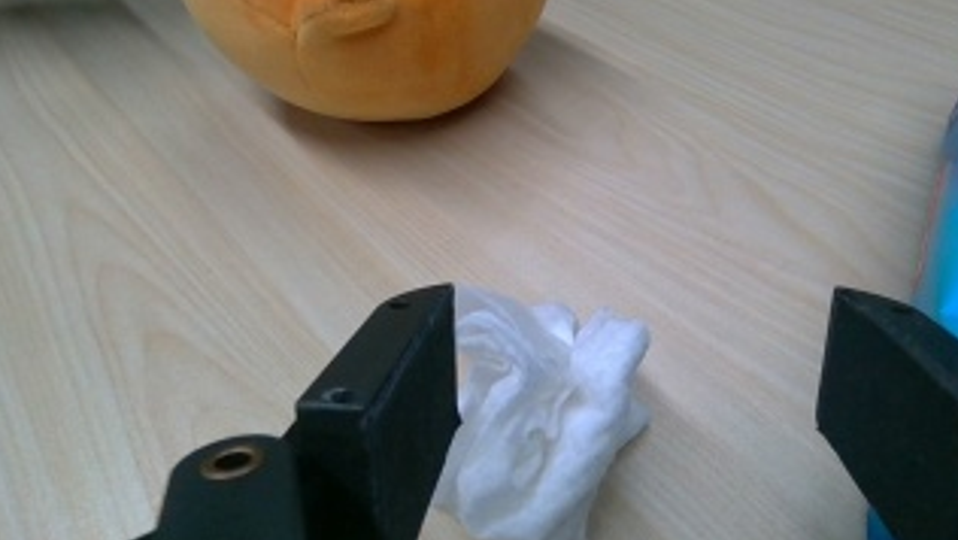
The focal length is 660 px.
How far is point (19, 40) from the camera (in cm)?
33.6
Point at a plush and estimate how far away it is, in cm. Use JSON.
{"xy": [374, 13], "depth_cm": 21.0}
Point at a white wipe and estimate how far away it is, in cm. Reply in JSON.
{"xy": [550, 411], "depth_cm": 14.6}
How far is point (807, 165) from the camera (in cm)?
24.8
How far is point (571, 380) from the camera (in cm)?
15.0
